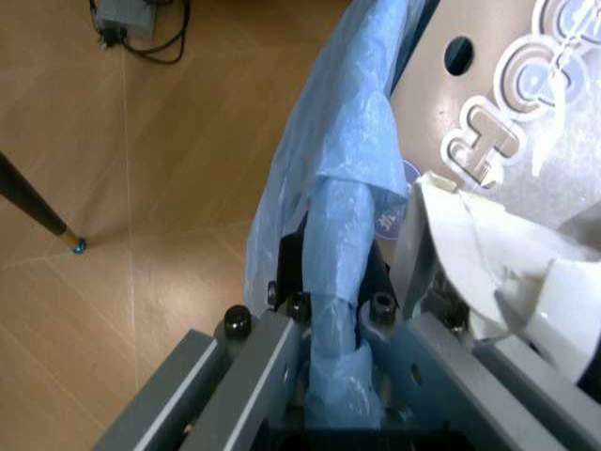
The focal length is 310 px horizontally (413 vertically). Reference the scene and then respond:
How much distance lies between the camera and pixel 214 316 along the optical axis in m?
0.770

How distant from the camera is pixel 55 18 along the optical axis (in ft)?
2.693

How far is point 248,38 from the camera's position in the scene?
90.4 cm

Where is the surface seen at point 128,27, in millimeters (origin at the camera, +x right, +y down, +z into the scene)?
(-458, -404, 818)

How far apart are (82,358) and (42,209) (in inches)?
11.54

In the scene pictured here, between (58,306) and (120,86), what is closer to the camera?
(58,306)

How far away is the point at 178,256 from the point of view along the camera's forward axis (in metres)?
0.780

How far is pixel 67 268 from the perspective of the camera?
2.406 ft

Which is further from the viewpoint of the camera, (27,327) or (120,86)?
(120,86)

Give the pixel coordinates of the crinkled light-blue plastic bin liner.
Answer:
(343, 187)

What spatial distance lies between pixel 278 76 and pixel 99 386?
2.489 feet

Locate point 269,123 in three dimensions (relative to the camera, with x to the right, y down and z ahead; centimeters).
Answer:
(-8.2, -22.2, 87.4)

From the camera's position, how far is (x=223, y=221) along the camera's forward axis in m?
0.812

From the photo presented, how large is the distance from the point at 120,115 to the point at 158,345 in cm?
46.3

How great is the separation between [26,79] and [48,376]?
0.566 meters

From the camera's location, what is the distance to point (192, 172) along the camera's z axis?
81.7 centimetres

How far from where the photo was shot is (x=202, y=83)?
0.860 m
